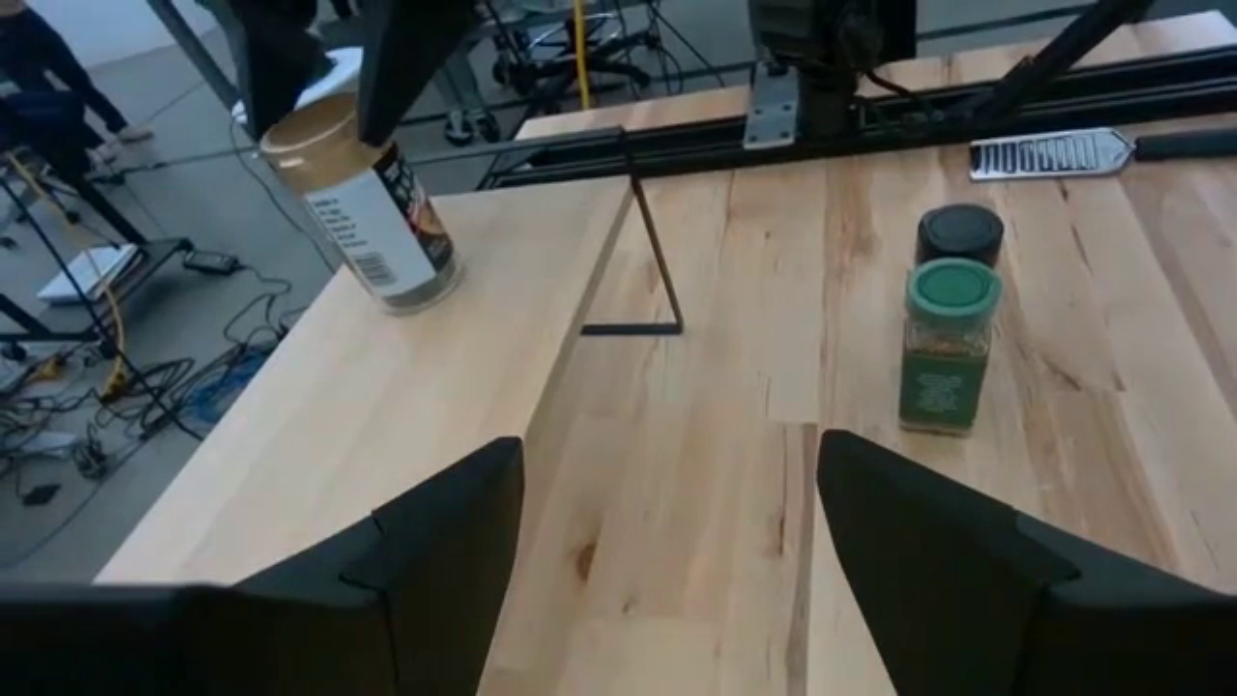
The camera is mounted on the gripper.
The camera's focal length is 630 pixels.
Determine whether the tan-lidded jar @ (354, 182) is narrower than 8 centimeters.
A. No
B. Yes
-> B. Yes
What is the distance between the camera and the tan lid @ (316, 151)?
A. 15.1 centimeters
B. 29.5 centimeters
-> B. 29.5 centimeters
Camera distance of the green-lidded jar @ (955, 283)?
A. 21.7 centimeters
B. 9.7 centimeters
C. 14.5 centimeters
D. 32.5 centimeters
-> D. 32.5 centimeters
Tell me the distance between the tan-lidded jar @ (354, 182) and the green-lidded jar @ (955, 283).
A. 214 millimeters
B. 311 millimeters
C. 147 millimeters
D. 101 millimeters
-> B. 311 millimeters
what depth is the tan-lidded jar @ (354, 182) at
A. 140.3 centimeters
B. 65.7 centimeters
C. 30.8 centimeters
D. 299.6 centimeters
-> C. 30.8 centimeters
